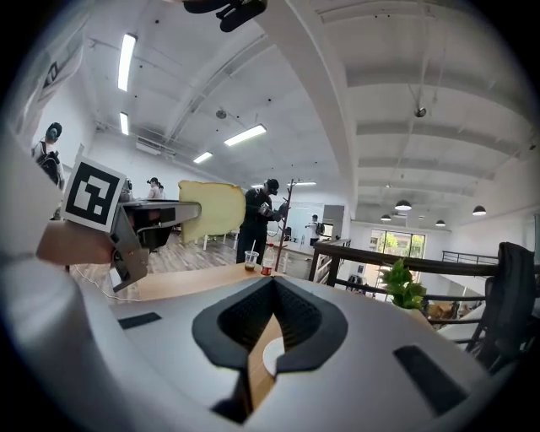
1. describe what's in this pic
A fisheye wrist-camera view of a bright, white open room with an arched ceiling, showing a dark gripper, a slice of bread near a marker cube, a table with a cup, a potted plant and several people in the background.
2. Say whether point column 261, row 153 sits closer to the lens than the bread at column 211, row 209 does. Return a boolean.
false
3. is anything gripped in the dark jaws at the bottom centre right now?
No, the dark jaws look open with nothing clearly held between them.
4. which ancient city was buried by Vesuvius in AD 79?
Pompeii
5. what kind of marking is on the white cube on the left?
It has a black and white square fiducial-style marker on it.
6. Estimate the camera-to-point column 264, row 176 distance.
approx. 22.4 ft
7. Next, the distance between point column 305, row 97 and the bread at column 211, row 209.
approx. 10.3 ft
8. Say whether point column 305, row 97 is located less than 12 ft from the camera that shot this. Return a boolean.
true
